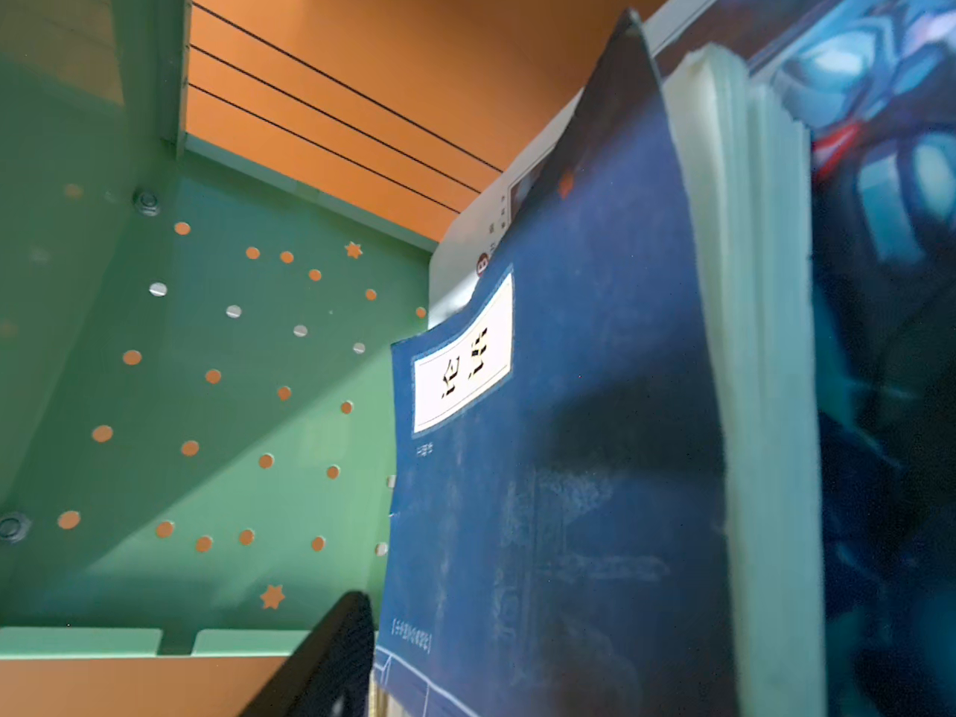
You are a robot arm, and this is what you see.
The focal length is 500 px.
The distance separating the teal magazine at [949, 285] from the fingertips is 9.0 cm.
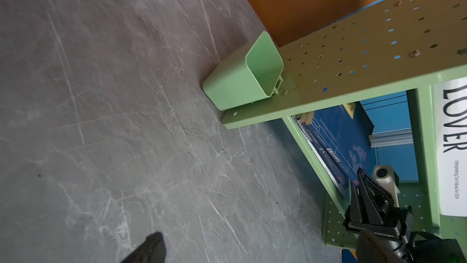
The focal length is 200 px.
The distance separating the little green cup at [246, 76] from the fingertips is 19.4 cm.
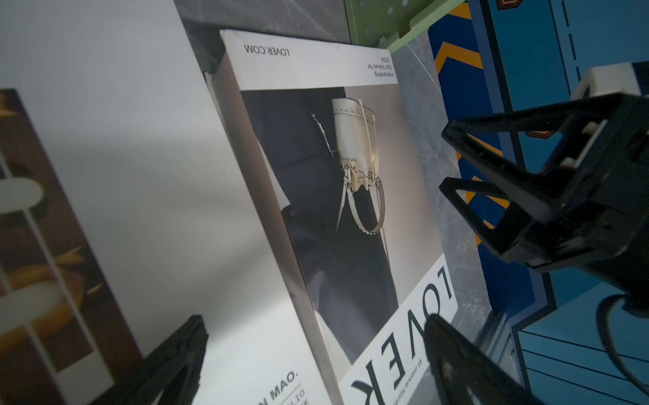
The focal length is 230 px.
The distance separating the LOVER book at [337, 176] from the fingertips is 9.7 cm.
